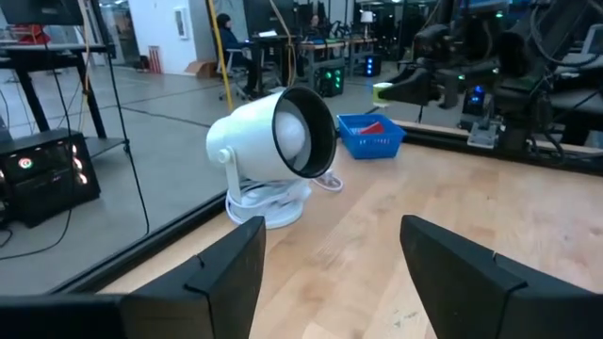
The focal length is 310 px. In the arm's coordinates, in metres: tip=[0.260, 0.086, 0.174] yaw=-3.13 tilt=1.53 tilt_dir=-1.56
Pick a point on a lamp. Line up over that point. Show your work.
Lamp: at (270, 141)
Going straight down, the gripper lands: below the image
Error right in the image ≈ -0.045 m
Error up in the image ≈ 0.215 m
Image right, in the arm's axes = (cos(yaw), sin(yaw)) = (cos(-3.13), sin(-3.13)) = (-1.000, -0.012)
Image up, in the arm's axes = (-sin(yaw), cos(yaw)) = (0.012, -1.000)
Move = error right × image right + error up × image up = -0.045 × (-1.000, -0.012) + 0.215 × (0.012, -1.000) = (0.048, -0.214) m
New position = tip + move = (0.260, 0.086) + (0.048, -0.214) = (0.308, -0.128) m
Length of the move = √(0.048² + (-0.214)²) = 0.219 m
Lined up already (within 0.02 m)? 0.219 ≥ 0.02, so no
